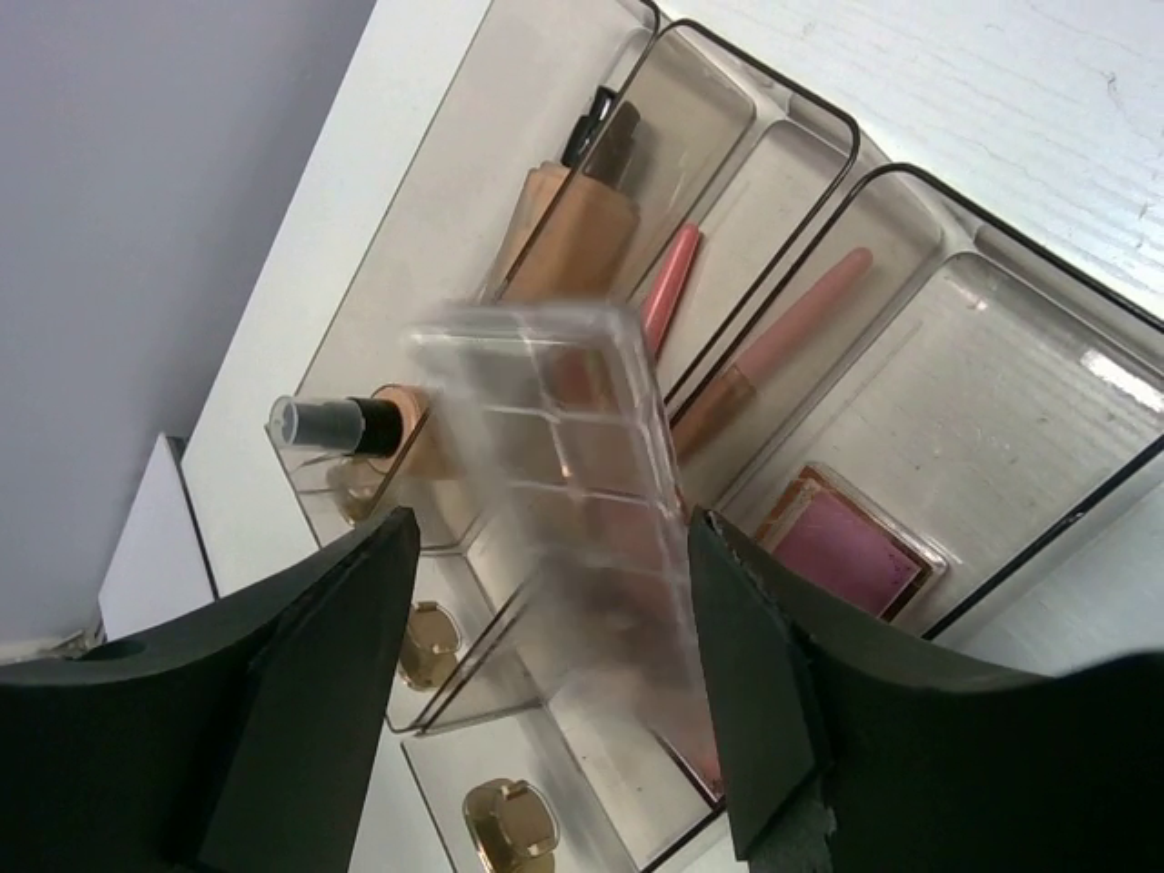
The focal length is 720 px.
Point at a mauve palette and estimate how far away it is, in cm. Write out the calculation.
Location: (822, 531)
Endpoints: (780, 496), (910, 599)
Apparent size = √((910 - 780)² + (599 - 496)²) = 166 px
Physical size ≈ 4.6 cm
Depth = focal length × physical size / apparent size = 720 × 4.6 / 166 = 20.0 cm
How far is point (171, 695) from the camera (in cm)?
6.2
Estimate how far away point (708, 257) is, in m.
0.248
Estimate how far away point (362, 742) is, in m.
0.116
